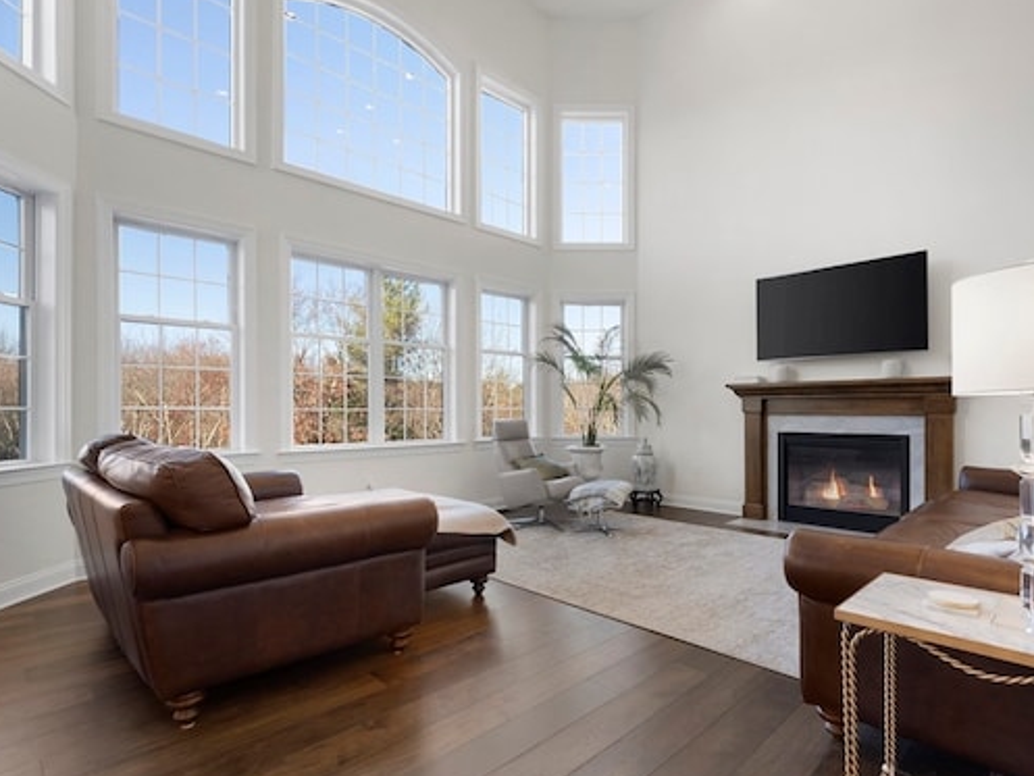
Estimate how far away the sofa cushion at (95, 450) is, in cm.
259.0
